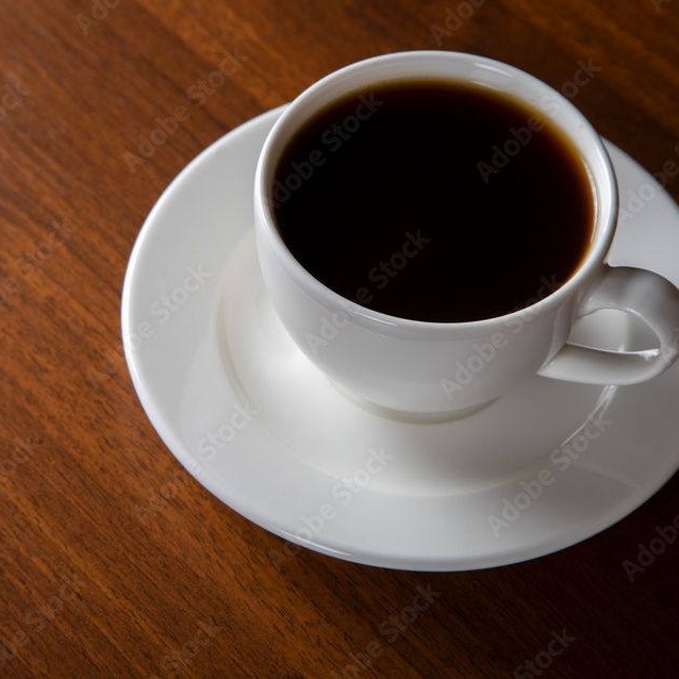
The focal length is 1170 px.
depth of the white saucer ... 29.4 cm
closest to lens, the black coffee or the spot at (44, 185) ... the black coffee
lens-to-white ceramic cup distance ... 25.9 cm
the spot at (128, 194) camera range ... 35.4 cm
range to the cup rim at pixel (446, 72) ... 29.8 cm
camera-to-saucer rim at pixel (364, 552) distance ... 27.3 cm
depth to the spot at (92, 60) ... 37.6 cm
